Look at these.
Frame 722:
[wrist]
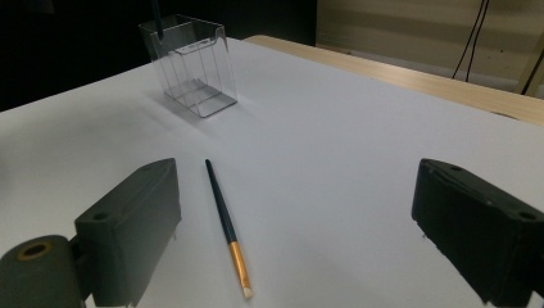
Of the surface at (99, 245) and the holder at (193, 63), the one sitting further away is the holder at (193, 63).
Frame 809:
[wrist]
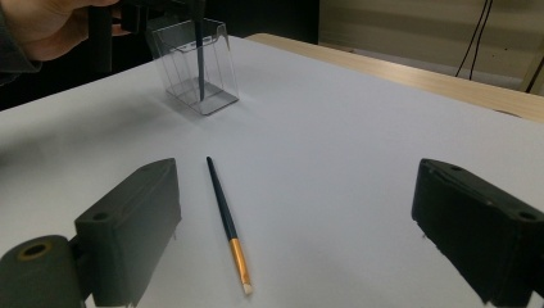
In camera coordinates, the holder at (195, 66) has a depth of 32.2 centimeters.
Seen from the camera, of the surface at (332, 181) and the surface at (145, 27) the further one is the surface at (145, 27).
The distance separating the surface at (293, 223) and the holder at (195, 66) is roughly 21.5 centimeters.
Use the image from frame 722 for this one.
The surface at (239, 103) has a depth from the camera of 38.5 centimeters.
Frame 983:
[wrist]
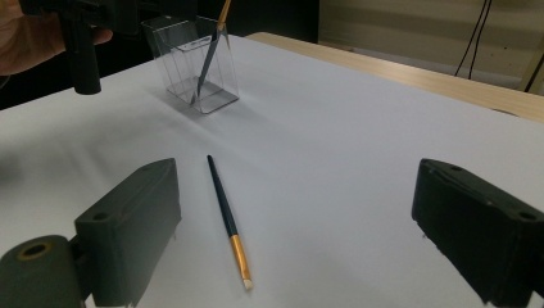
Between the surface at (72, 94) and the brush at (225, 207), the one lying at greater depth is the surface at (72, 94).
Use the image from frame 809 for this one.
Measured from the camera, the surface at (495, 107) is 34.0 centimeters away.
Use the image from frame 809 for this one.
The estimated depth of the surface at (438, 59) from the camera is 131.0 centimeters.
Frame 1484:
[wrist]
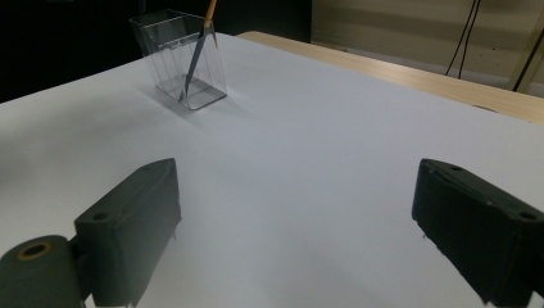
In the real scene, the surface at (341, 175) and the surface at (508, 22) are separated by 132.0 centimeters, point to point.
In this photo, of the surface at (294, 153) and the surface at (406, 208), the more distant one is the surface at (294, 153).
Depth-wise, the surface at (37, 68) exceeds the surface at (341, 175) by 41.3 centimeters.
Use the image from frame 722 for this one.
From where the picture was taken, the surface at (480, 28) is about 115.3 centimeters away.
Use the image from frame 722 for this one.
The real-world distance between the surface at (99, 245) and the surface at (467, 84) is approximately 48.0 centimeters.
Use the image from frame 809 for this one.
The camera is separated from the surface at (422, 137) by 27.9 centimeters.
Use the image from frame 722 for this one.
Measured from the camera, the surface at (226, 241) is 21.5 centimeters away.
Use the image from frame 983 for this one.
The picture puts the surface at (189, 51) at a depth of 31.2 centimeters.
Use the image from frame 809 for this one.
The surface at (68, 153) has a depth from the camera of 33.9 centimeters.
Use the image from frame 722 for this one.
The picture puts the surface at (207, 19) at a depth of 92.0 centimeters.
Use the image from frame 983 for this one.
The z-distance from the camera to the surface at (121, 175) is 29.3 centimeters.
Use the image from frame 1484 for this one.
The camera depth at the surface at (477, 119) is 29.1 centimeters.
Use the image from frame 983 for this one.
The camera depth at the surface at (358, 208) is 22.4 centimeters.
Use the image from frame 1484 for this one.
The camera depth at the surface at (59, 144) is 34.8 centimeters.
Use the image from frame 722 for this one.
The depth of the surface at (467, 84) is 39.8 centimeters.
